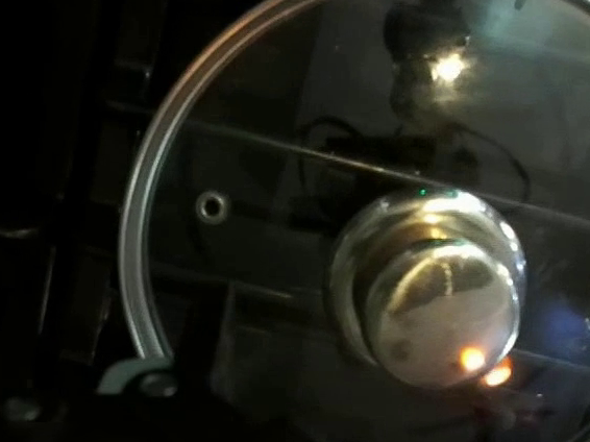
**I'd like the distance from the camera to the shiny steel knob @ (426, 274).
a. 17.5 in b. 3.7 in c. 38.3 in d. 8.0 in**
d. 8.0 in

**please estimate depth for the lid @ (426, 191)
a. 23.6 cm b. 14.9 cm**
a. 23.6 cm

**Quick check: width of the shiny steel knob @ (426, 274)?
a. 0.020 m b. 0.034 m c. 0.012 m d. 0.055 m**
d. 0.055 m

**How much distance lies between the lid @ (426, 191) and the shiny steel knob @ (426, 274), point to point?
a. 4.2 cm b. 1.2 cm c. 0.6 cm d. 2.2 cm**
a. 4.2 cm

